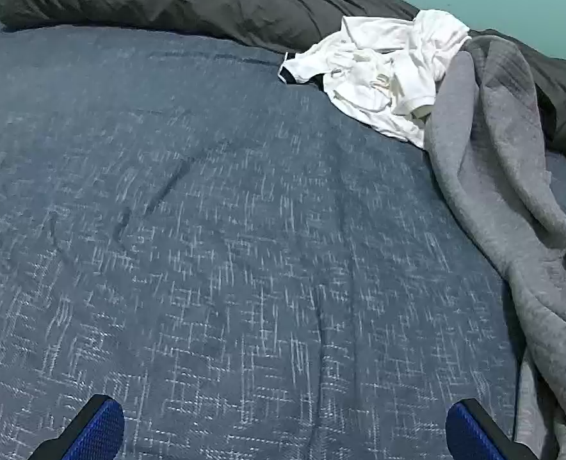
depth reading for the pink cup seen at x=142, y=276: not in frame
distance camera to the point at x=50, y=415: 14.6 centimetres
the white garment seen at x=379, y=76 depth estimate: 57.5 centimetres
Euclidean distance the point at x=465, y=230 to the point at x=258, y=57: 49.8 centimetres
